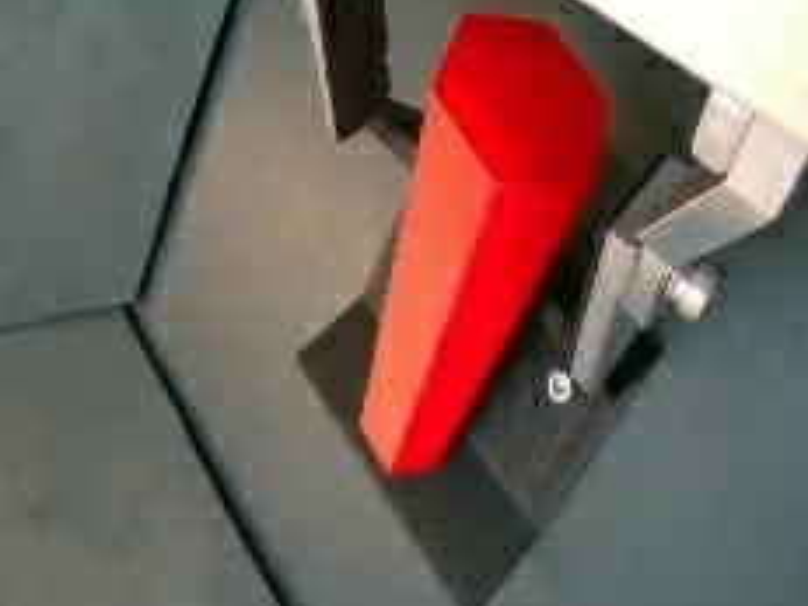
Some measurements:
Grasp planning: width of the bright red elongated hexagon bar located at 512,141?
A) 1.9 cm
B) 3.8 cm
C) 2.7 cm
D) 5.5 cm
B
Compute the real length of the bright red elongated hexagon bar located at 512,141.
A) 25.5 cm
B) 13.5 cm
B
